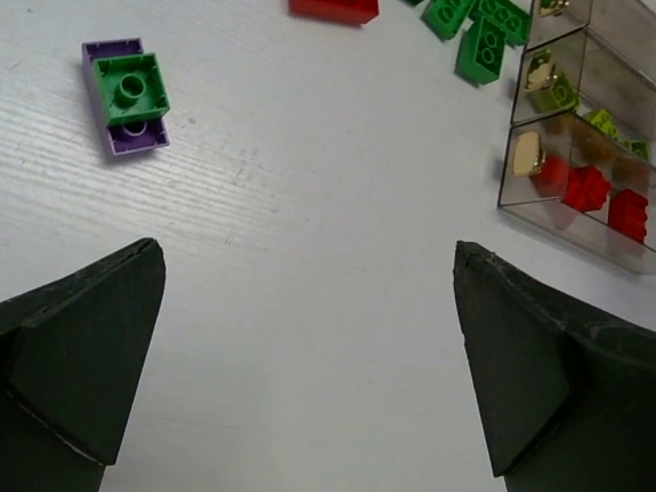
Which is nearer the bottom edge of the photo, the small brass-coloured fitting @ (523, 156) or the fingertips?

the fingertips

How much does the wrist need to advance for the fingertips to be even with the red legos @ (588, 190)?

roughly 23.4cm

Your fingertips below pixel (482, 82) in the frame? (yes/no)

yes

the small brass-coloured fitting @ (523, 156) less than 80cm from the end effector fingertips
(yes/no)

yes

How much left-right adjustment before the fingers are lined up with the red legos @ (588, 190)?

25.3cm right

